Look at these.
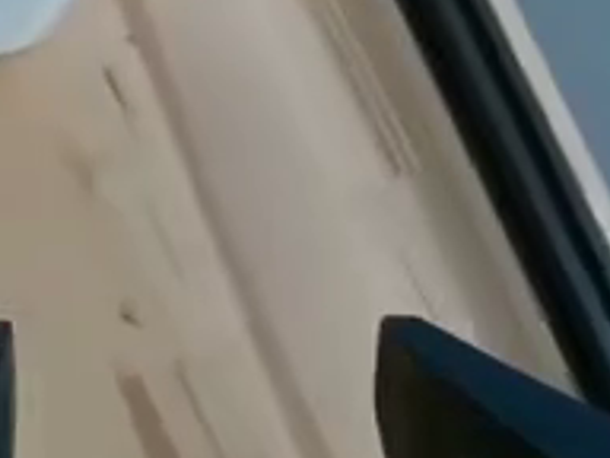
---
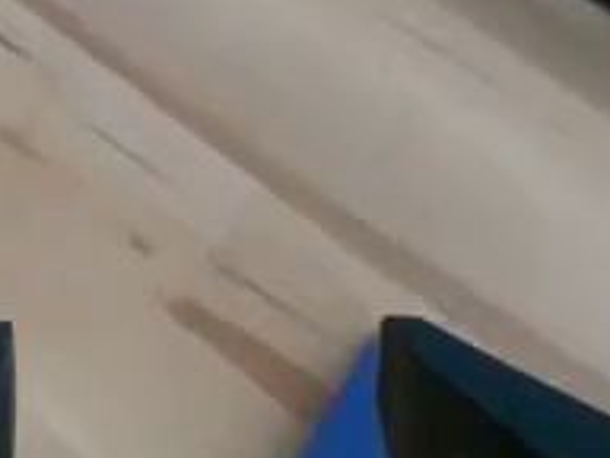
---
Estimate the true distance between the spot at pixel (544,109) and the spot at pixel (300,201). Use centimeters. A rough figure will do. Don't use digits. seven centimetres
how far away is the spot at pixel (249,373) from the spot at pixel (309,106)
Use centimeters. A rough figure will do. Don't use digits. eight centimetres
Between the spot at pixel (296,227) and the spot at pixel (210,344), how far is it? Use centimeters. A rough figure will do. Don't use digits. four centimetres
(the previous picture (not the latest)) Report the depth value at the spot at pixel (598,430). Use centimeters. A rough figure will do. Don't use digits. eight centimetres
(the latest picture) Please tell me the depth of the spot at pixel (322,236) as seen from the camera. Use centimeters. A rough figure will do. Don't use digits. twenty-nine centimetres
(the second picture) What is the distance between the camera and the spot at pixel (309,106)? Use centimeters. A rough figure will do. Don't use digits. twenty-nine centimetres
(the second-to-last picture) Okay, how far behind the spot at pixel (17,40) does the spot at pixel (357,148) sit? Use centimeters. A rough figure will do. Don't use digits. five centimetres
